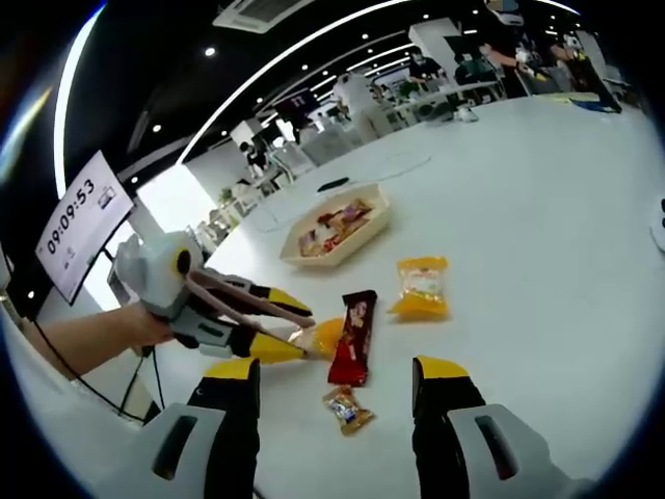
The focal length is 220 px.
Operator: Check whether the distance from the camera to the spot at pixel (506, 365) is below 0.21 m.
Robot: yep
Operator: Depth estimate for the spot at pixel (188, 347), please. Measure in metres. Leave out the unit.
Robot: 0.165
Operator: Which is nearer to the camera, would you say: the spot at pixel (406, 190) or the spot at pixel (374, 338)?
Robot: spot at pixel (374, 338)
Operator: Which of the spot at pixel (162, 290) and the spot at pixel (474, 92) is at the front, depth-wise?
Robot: spot at pixel (162, 290)
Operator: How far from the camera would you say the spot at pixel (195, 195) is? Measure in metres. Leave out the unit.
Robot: 4.356
